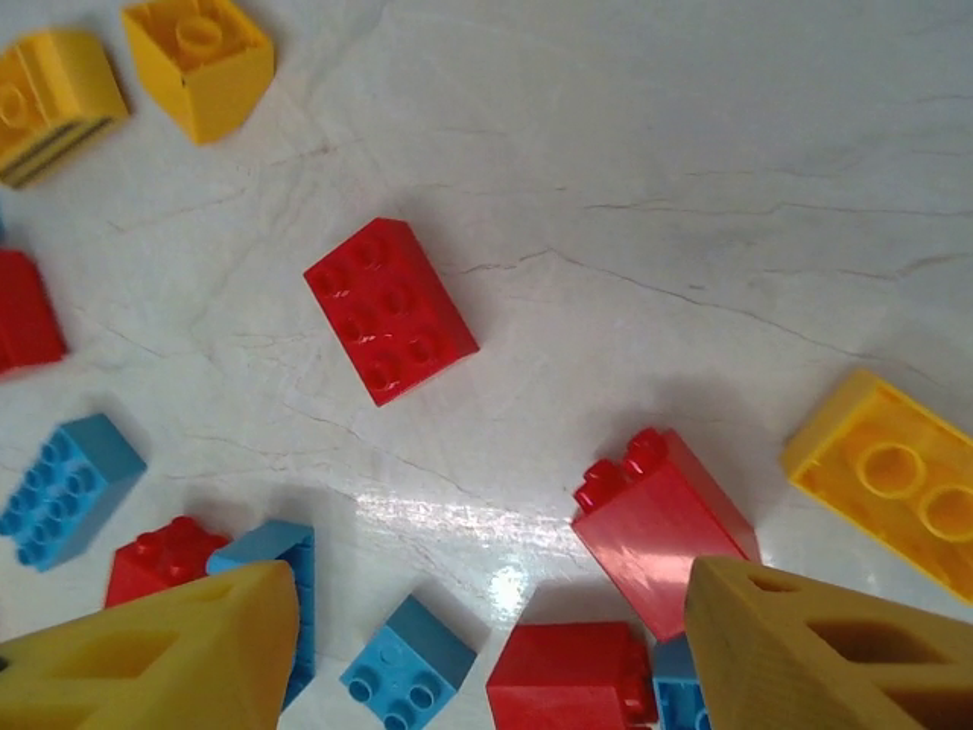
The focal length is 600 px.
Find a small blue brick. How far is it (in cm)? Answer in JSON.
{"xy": [85, 470], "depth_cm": 22.9}
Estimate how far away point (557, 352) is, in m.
0.181
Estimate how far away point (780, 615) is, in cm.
7.0
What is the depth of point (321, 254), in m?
0.202
